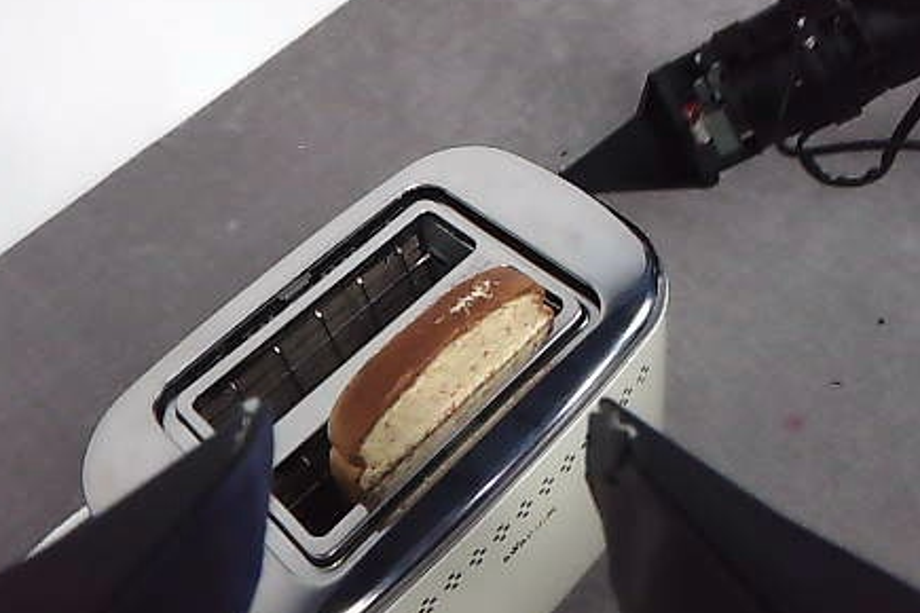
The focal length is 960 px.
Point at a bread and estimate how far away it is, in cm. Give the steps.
Location: (443, 366)
Opposite edges: (330, 468), (536, 284)
Apparent span = √((536 - 330)² + (468 - 284)²) = 276 px
Actual span ≈ 10.7 cm
Distance from the camera = focal length · actual span / apparent span = 960 · 10.7 / 276 = 37.2 cm
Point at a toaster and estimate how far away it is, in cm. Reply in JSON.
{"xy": [390, 603], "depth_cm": 35.1}
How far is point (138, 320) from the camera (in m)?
0.68
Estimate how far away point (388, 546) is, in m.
0.35
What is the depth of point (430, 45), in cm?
82.4
